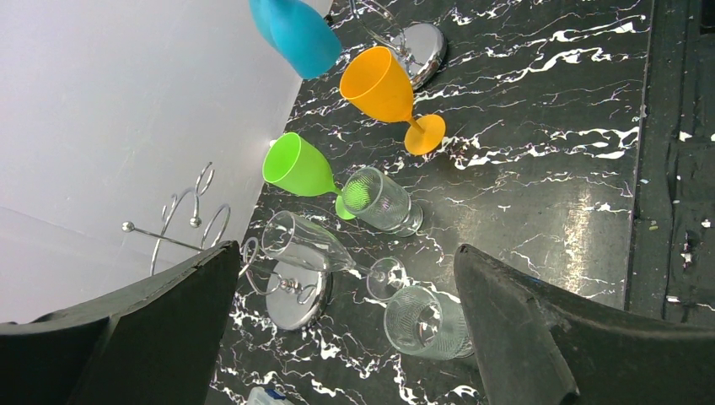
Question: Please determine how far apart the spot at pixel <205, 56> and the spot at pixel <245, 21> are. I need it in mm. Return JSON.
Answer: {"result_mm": 140}

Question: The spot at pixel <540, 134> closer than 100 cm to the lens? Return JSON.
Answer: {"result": true}

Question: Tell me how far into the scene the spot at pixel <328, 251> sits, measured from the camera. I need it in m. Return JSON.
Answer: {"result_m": 0.427}

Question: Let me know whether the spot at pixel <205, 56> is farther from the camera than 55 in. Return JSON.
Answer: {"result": false}

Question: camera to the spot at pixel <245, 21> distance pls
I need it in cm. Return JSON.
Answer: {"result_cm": 82.7}

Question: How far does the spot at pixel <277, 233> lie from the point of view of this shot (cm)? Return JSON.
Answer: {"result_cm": 41.6}

